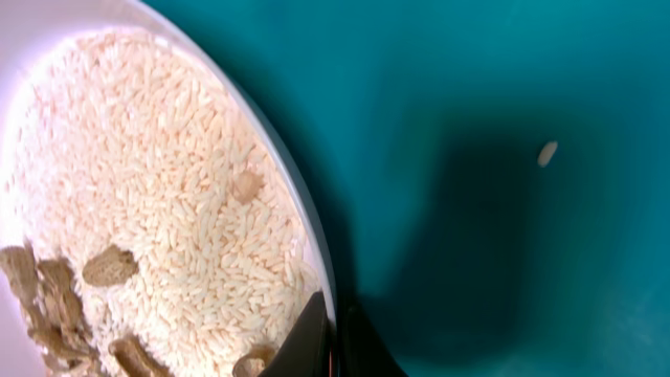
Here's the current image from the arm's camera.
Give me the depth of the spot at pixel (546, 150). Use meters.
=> Approx. 0.073 m
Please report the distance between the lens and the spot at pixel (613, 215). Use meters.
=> Approx. 0.070 m
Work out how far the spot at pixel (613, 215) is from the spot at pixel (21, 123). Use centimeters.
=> Approx. 19.1 cm
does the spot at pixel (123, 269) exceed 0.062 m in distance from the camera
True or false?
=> True
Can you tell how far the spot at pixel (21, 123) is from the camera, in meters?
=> Approx. 0.130 m
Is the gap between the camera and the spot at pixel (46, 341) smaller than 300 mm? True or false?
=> True
